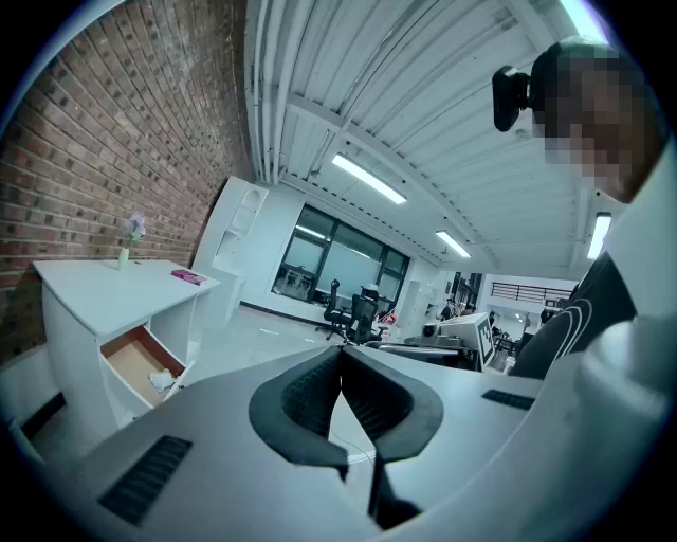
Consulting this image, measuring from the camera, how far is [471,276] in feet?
15.175

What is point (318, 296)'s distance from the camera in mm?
4150

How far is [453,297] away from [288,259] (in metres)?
5.218

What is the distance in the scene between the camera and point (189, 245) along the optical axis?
1571 millimetres

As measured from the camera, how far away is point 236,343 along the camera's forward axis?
175.2 cm

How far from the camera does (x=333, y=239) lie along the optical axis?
425.2 cm

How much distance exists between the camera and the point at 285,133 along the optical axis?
79.06 inches

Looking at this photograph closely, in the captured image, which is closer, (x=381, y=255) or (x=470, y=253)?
(x=470, y=253)

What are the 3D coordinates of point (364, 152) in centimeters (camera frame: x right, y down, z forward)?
(39.5, -176.9, 212.1)

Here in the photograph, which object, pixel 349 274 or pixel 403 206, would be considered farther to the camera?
pixel 349 274

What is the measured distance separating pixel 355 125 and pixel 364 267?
3532 mm

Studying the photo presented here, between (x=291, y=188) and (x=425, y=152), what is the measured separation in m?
2.973

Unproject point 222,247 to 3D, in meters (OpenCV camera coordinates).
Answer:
(-1.993, -0.365, 2.390)

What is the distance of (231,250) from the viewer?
2.503 m

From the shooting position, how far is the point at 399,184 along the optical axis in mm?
2558

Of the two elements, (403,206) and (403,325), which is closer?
(403,206)

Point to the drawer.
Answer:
(131, 360)

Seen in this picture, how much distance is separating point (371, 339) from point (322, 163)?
327.6 centimetres
